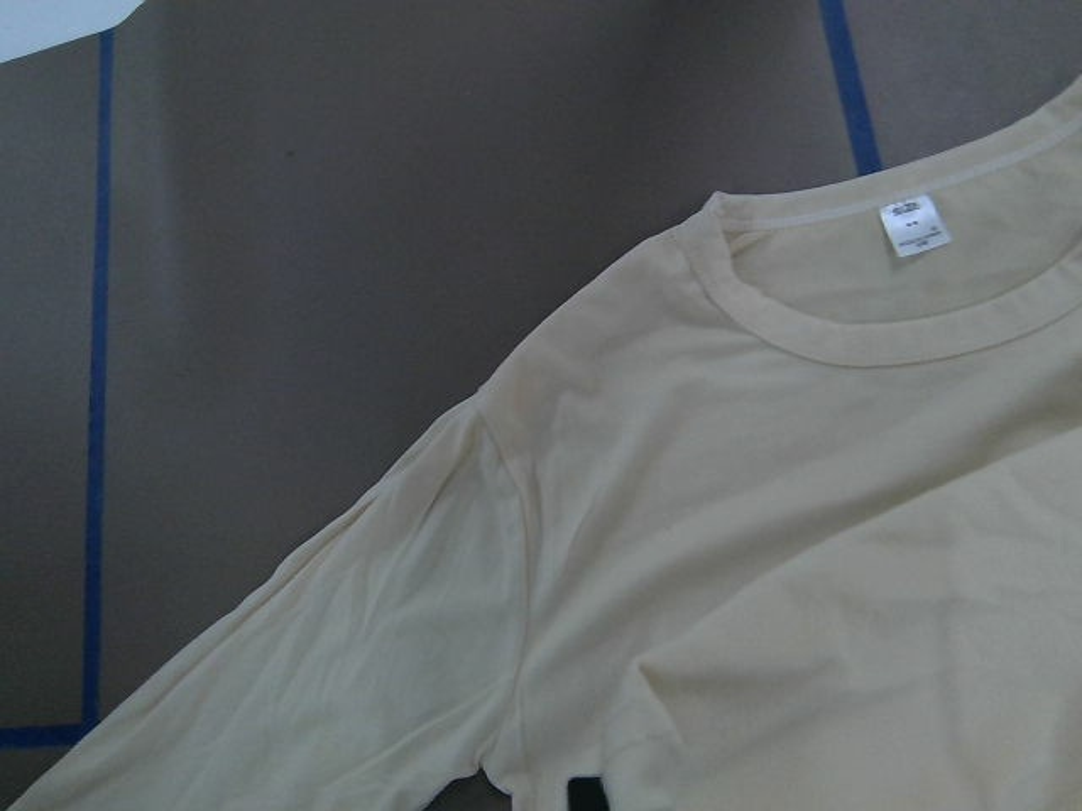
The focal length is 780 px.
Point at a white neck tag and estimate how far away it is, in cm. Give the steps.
Location: (915, 227)
Edges: (907, 200), (924, 251)
Size in pixels = √((924 − 907)² + (251 − 200)²) = 54 px
Real size ≈ 2.3 cm
Depth = focal length × real size / size in pixels = 780 × 2.3 / 54 = 33.2 cm
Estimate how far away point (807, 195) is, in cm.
33.7
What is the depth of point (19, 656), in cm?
39.3
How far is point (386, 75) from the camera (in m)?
0.406
